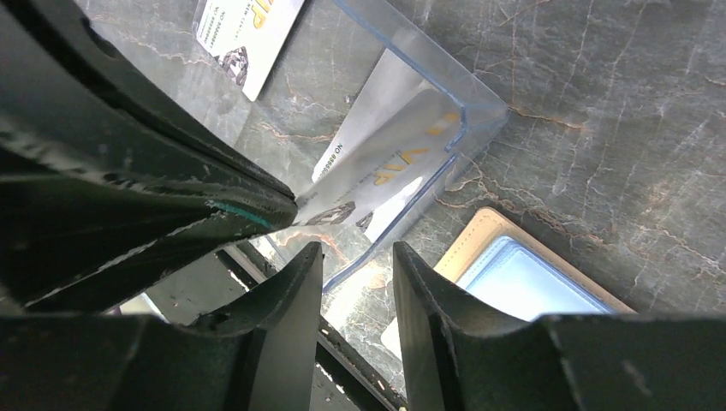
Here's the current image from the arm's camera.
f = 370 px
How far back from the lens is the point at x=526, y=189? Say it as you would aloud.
Sixteen centimetres
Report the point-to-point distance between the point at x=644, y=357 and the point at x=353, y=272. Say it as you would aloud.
Nineteen centimetres
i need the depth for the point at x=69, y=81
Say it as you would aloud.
Six centimetres
